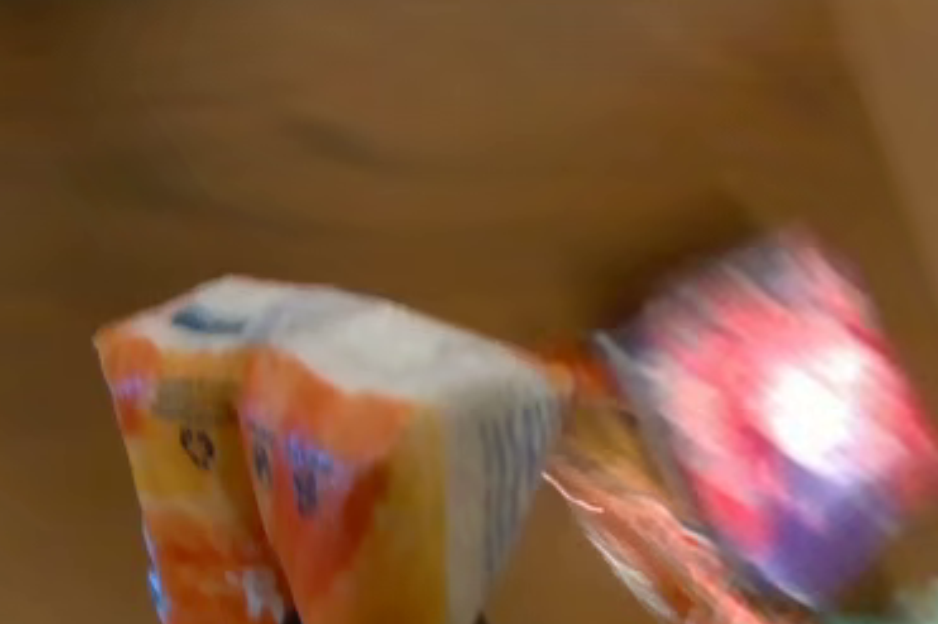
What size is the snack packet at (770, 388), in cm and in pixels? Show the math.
Actual size ≈ 14.7 cm
Opposite edges: (704, 269), (868, 565)
Size in pixels = √((868 − 704)² + (565 − 269)²) = 338 px
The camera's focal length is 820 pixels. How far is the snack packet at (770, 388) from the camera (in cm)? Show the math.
Depth = focal length × actual size / size in pixels = 820 × 14.7 / 338 = 35.7 cm
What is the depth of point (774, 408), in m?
0.341
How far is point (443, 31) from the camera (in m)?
0.387
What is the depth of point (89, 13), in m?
0.317
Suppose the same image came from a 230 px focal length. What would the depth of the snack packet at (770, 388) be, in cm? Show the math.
Depth = focal length × actual size / size in pixels = 230 × 14.7 / 338 = 10.0 cm
